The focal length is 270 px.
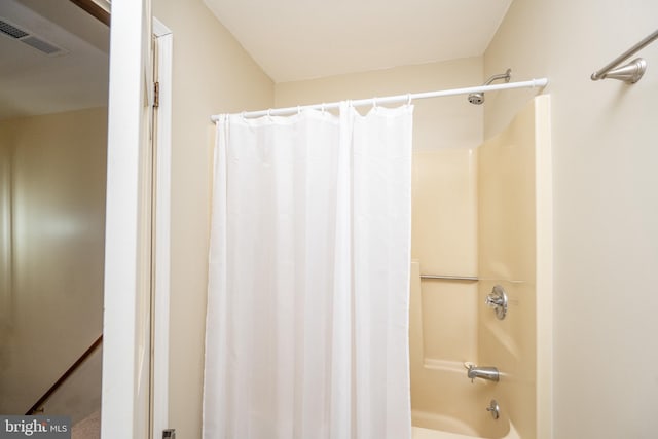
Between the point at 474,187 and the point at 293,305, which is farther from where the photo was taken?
the point at 474,187

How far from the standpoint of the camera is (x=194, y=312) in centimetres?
122

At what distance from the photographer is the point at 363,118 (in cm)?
111

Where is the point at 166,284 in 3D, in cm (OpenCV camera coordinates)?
(-64, 26, 106)

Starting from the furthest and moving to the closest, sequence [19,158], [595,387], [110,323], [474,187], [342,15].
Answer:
1. [474,187]
2. [342,15]
3. [19,158]
4. [595,387]
5. [110,323]

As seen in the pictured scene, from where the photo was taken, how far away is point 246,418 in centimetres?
117

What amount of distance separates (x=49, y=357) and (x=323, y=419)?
1.28 metres

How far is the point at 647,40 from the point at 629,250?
1.48 feet

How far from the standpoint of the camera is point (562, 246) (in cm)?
92

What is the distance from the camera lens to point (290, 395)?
1.15 metres

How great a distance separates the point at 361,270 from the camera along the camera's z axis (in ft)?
3.51

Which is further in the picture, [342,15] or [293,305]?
[342,15]

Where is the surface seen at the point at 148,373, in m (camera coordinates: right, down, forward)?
(-0.65, 0.56, 0.97)

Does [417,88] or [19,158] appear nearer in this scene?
[19,158]

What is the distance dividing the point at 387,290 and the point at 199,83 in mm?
1264

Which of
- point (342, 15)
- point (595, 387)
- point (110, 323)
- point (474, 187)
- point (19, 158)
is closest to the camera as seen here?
point (110, 323)

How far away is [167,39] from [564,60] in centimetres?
147

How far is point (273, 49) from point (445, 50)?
3.60 ft

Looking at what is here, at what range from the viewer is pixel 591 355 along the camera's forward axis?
0.77 meters

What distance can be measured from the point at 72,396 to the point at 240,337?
0.71 meters

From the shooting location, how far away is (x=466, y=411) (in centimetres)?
162

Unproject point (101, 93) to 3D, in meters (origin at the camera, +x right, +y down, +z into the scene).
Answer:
(-0.94, -0.52, 1.10)

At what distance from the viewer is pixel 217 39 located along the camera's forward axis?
4.61 ft
